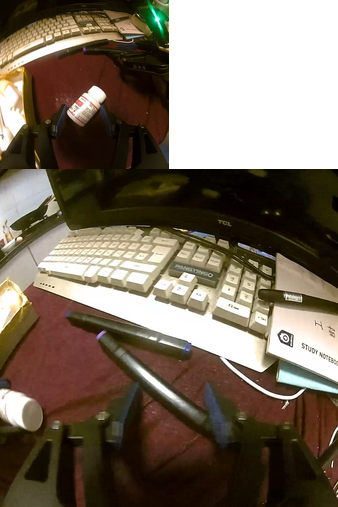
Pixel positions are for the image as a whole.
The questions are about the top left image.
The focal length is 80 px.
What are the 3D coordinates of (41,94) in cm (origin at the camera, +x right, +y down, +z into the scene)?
(-8.4, 2.0, 14.1)

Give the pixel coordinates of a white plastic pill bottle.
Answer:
(87,105)

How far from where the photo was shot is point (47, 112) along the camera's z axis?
0.427ft

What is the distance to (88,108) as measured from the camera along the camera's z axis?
0.307ft

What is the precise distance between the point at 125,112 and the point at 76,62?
0.146 meters

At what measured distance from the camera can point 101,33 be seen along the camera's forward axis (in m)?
0.205

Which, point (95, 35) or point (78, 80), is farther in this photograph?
point (95, 35)

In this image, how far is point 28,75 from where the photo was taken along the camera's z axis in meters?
0.133

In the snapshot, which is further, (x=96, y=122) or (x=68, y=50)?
(x=68, y=50)

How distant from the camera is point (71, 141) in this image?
4.48 inches

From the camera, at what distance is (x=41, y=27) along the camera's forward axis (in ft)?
0.564

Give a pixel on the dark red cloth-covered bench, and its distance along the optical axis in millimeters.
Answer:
[82,73], 161 millimeters

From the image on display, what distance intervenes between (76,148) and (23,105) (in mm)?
116

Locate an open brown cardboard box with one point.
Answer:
(5, 104)

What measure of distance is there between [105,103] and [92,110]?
54 mm

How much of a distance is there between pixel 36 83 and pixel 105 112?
0.469 feet

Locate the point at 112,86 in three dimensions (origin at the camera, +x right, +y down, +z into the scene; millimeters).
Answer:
(56, 4, 153)

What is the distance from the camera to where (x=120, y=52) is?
0.486 feet

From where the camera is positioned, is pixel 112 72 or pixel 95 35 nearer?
pixel 112 72

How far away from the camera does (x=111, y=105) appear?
13.9cm
